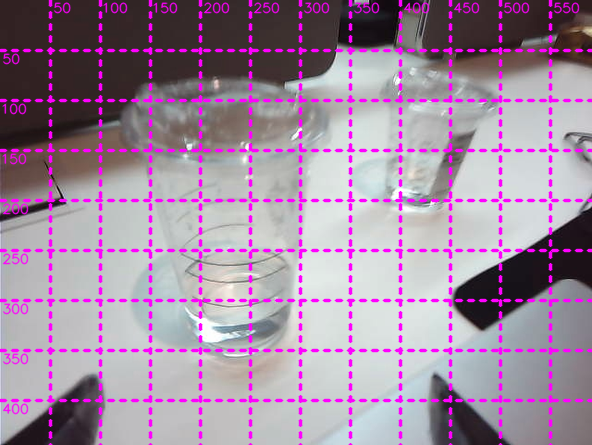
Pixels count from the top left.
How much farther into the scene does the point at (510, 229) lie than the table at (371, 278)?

65 millimeters

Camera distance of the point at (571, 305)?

281 millimeters

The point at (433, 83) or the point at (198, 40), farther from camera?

the point at (198, 40)

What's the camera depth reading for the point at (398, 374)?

259 millimeters

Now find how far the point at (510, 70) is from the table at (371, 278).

700 millimeters

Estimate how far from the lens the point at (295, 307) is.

297 millimeters

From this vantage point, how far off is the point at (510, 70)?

827 millimeters

